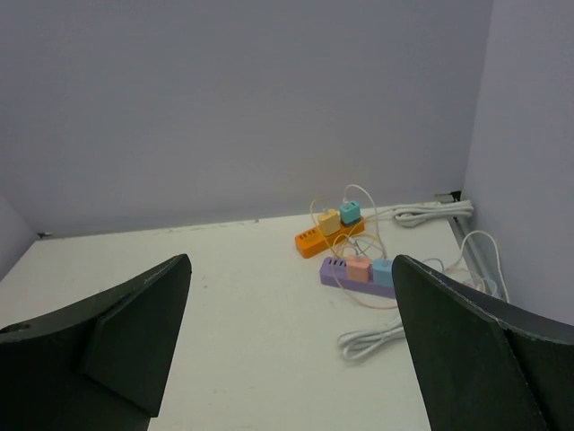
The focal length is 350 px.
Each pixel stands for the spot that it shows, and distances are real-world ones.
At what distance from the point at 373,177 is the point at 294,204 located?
20.9 centimetres

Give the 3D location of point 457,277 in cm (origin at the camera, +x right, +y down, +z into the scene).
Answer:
(30.9, 10.5, 66.3)

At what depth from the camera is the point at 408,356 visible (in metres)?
0.56

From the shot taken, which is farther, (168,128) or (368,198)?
(368,198)

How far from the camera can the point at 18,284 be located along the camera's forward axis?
863 millimetres

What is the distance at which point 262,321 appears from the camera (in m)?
0.66

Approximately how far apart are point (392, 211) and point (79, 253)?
31.66 inches

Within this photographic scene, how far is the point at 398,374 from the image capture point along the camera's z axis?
0.54 metres

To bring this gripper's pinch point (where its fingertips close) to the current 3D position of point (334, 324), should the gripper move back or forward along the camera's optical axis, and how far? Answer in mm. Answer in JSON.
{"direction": "forward", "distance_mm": 480}

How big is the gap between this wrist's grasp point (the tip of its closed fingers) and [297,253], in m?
0.63

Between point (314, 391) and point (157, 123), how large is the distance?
627mm

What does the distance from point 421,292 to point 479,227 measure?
746 mm

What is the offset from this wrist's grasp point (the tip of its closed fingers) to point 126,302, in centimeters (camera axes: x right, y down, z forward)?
(-4.3, 0.4, -5.5)

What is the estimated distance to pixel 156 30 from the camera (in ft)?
2.12

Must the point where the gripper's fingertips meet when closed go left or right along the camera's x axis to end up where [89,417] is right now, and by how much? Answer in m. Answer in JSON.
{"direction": "left", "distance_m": 0.045}

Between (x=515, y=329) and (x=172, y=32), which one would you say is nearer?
(x=515, y=329)

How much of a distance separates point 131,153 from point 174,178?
4.42 inches

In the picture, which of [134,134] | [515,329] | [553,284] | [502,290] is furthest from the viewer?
[134,134]

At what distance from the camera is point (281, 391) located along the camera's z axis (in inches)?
21.91

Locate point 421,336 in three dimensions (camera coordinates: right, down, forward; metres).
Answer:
(0.043, 0.039, 0.118)

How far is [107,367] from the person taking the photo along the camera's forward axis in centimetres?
8.4

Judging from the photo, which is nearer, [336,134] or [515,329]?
[515,329]

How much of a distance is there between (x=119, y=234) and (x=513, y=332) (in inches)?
40.20

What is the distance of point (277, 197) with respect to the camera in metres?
0.90

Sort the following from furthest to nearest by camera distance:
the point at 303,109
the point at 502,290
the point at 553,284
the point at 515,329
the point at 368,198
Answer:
1. the point at 368,198
2. the point at 303,109
3. the point at 502,290
4. the point at 553,284
5. the point at 515,329

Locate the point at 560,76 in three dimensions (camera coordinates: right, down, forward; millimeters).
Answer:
(347, -187, 453)

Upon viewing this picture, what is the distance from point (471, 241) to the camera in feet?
2.42
